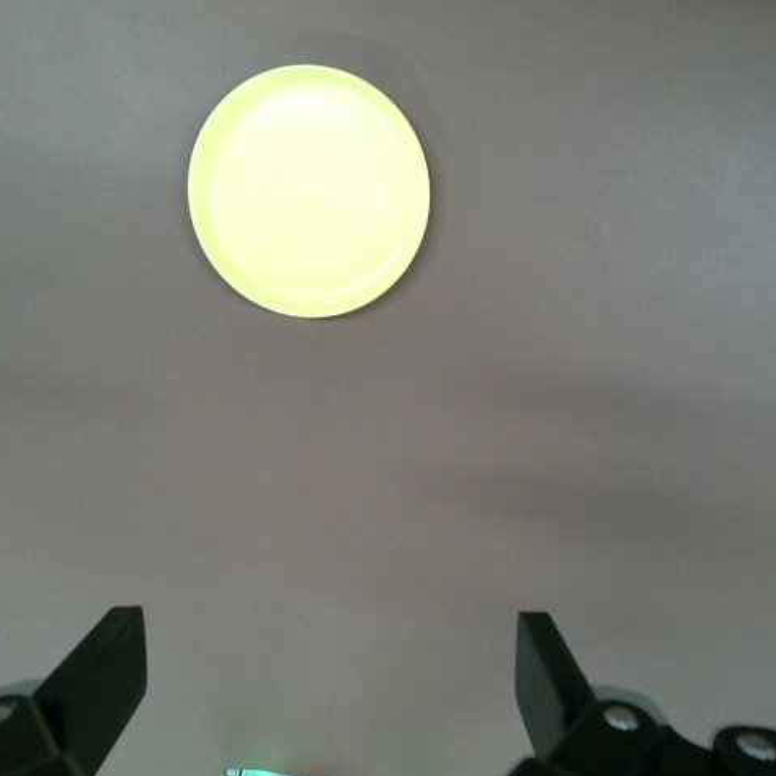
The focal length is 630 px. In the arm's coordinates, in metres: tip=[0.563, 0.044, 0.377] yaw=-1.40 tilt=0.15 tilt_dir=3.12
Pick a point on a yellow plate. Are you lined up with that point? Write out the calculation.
Yellow plate: pixel (307, 180)
Going straight down, the gripper lands at: (375, 350)
Gap right in the picture: about -0.051 m
Gap up in the picture: about 0.135 m
Picture right, in the arm's axes = (cos(yaw), sin(yaw)) = (cos(-1.40), sin(-1.40)) = (0.170, -0.985)
Picture up, in the arm's axes = (-sin(yaw), cos(yaw)) = (0.985, 0.170)
Move = gap right * picture right + gap up * picture up = -0.051 * (0.170, -0.985) + 0.135 * (0.985, 0.170) = (0.124, 0.073) m
Target = tip + move = (0.563, 0.044) + (0.124, 0.073) = (0.687, 0.117) m
Distance to move = sqrt(0.124^2 + 0.073^2) = 0.144 m
Lined up (within 0.02 m)? 0.144 >= 0.02, so no
